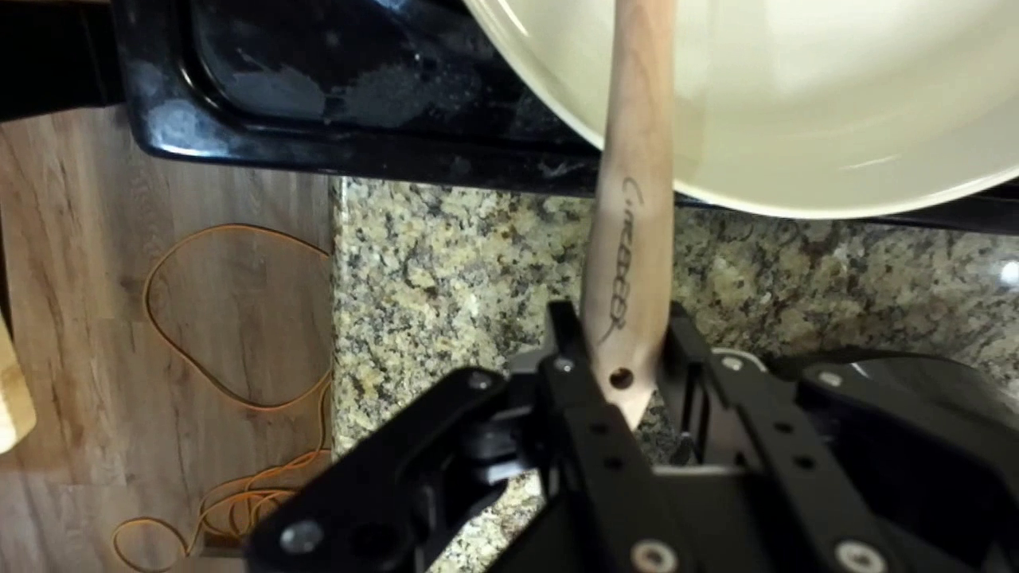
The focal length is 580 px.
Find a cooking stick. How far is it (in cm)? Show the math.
Location: (627, 267)
Opposite edges: (594, 209), (673, 215)
Apparent span = sqrt((673 - 594)^2 + (215 - 209)^2) = 79 px
Physical span: about 2.0 cm
Distance from the camera = focal length * physical span / apparent span = 580 * 2.0 / 79 = 14.7 cm
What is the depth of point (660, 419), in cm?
37.9
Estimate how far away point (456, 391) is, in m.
0.12
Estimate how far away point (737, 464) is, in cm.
10.4
